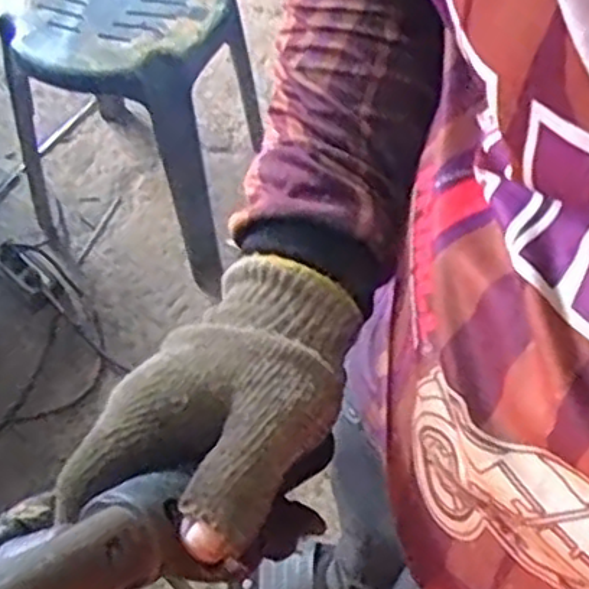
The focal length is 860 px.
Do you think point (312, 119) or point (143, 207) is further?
point (143, 207)

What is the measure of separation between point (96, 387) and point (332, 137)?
3.500 ft

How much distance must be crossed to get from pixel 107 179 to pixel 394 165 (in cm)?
125.5

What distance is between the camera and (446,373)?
0.923ft

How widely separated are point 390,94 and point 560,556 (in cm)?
20.8

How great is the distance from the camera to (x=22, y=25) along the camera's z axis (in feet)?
3.716

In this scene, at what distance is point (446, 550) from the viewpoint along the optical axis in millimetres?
304

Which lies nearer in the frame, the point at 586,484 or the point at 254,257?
the point at 586,484

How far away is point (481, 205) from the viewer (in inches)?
11.77

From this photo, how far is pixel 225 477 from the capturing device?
0.300 metres

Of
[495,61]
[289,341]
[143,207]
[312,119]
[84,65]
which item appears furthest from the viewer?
[143,207]

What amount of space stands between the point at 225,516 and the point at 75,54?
3.070 ft

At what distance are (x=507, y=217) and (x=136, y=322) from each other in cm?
120.7

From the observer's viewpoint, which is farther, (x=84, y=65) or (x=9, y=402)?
(x=9, y=402)

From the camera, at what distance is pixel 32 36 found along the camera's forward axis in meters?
1.133

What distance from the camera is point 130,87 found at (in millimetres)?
1130

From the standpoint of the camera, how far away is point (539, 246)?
0.262 metres

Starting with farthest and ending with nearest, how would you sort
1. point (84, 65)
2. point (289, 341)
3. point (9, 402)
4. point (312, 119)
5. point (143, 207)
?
point (143, 207) > point (9, 402) > point (84, 65) > point (312, 119) > point (289, 341)

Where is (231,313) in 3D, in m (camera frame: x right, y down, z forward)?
(-0.026, 0.008, 0.356)

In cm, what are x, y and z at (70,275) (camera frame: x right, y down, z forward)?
(-37.6, -3.3, 145.2)

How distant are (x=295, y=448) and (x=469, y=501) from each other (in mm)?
65

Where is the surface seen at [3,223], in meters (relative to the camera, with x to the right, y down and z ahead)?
(-0.504, -0.124, 1.498)

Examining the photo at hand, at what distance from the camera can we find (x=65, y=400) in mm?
1347
